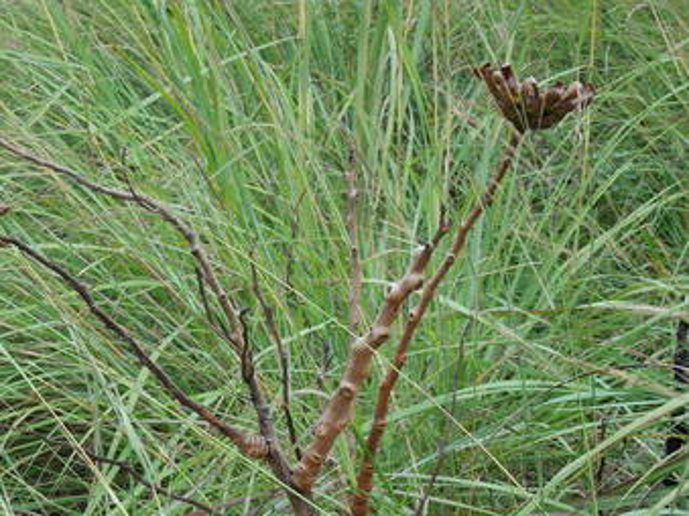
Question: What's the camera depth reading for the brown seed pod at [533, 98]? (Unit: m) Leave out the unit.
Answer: 1.82

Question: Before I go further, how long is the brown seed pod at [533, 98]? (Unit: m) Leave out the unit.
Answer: 0.09

